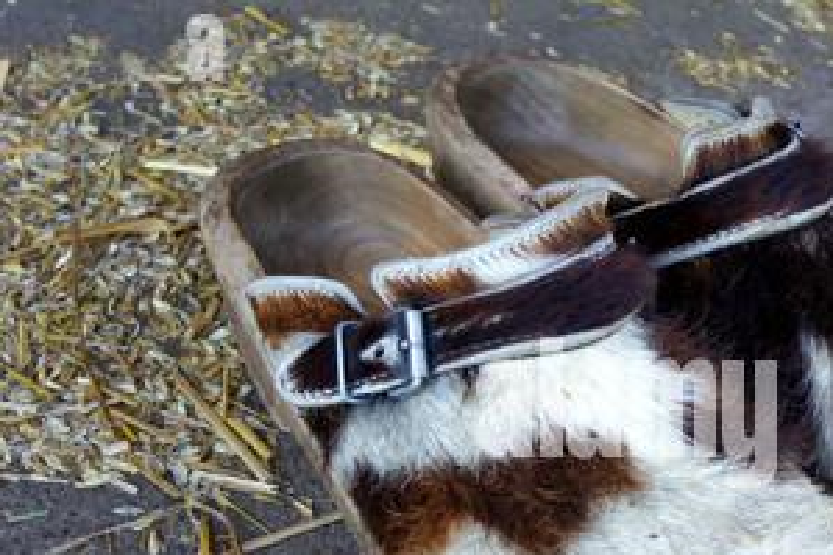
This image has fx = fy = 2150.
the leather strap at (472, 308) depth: 604 mm
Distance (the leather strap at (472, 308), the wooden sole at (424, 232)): 155 mm
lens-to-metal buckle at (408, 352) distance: 607 mm
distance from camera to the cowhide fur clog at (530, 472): 608 mm
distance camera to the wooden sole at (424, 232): 753 mm
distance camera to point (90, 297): 774 mm
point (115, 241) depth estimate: 806 mm
